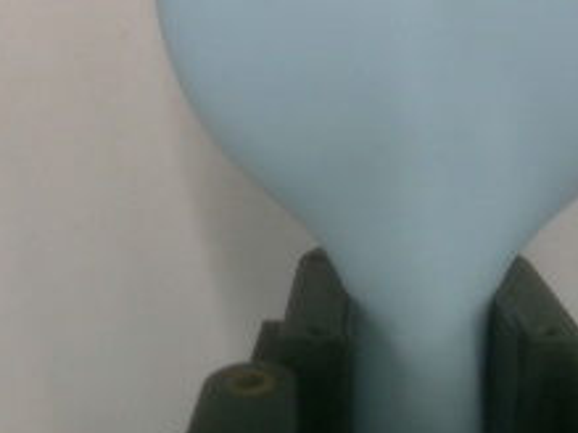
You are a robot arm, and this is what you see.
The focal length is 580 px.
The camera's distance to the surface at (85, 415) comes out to 15.2 cm.
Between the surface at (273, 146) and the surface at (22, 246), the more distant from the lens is the surface at (22, 246).
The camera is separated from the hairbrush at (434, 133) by 7.0 cm.
